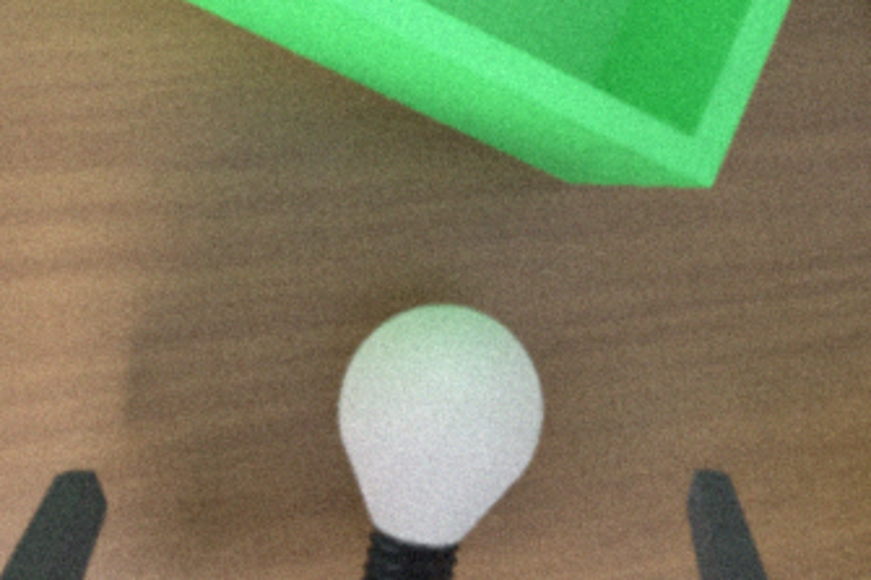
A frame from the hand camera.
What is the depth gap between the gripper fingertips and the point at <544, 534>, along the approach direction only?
0.9 centimeters
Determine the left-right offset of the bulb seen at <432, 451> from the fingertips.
right: 0.5 centimeters
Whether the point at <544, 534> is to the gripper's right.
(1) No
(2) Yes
(2) Yes
